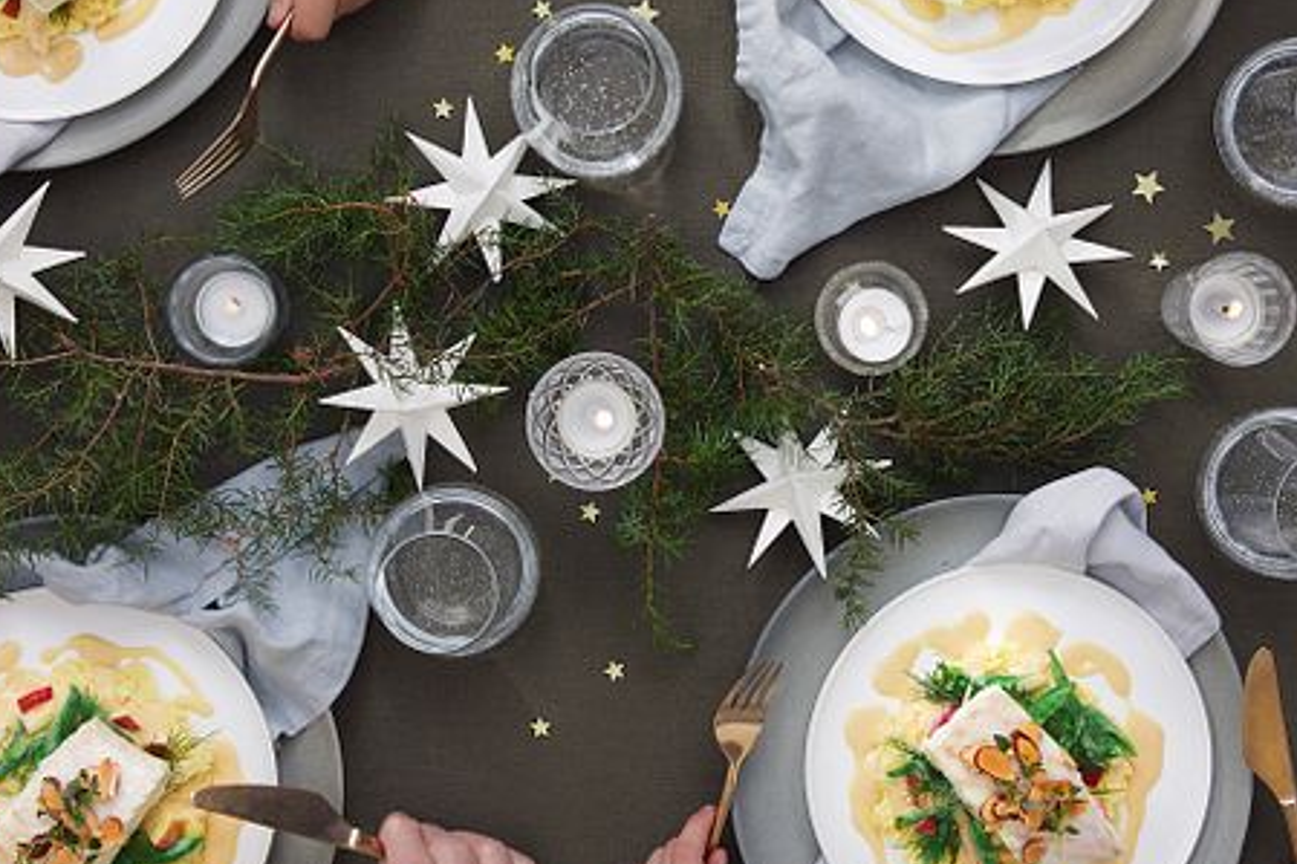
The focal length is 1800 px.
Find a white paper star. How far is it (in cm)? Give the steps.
Position in the image: (1035, 247)
Edges: (948, 226), (1125, 258)
Apparent size = √((1125 − 948)² + (258 − 226)²) = 180 px
Physical size ≈ 9.5 cm
Depth = focal length × physical size / apparent size = 1800 × 9.5 / 180 = 95.0 cm
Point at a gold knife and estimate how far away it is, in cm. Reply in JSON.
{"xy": [1272, 746], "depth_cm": 94.8}
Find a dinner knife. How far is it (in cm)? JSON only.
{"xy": [316, 824], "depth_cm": 93.0}
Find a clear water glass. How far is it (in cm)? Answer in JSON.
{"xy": [1295, 495], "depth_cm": 98.7}
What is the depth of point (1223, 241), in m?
0.994
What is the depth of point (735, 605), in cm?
99.0
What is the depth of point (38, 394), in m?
0.957
